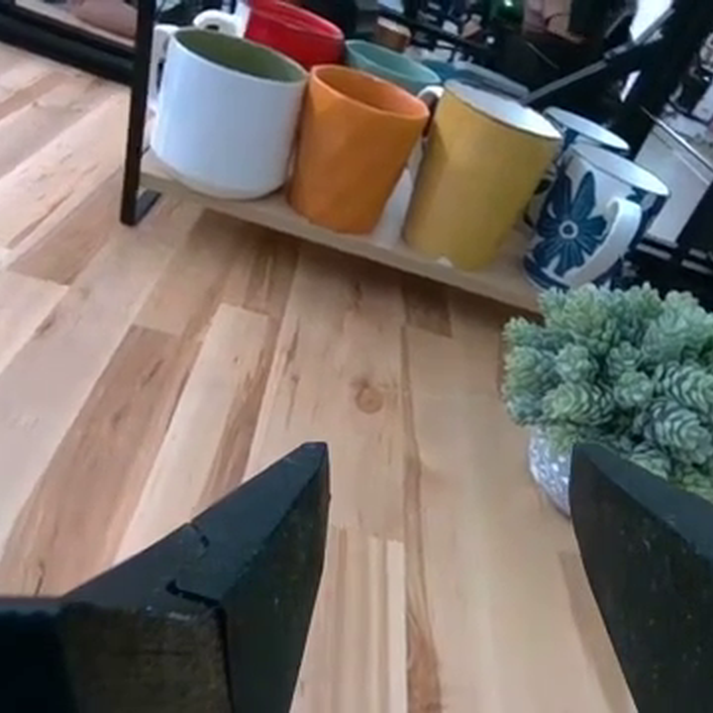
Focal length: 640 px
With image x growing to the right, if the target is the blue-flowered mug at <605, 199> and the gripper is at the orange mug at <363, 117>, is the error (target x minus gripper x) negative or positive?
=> Positive
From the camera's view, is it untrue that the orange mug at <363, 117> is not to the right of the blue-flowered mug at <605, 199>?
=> No
